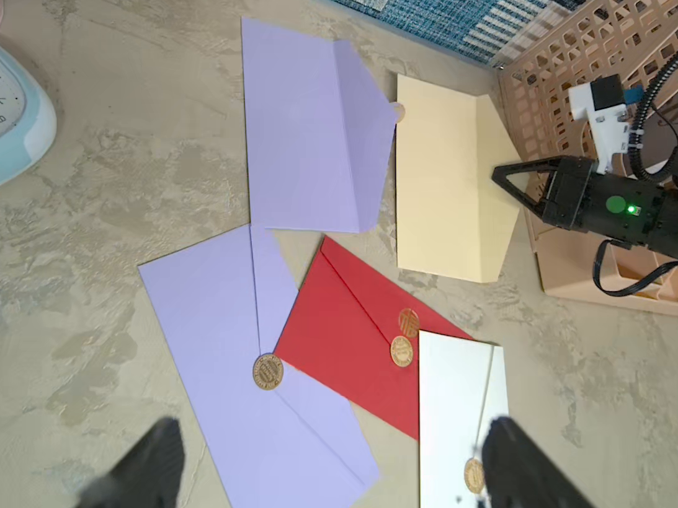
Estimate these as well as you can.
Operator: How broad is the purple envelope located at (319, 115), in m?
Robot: ~0.150 m
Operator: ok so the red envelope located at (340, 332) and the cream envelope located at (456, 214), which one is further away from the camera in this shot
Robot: The cream envelope
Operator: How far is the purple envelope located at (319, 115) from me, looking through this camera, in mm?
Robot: ~433 mm
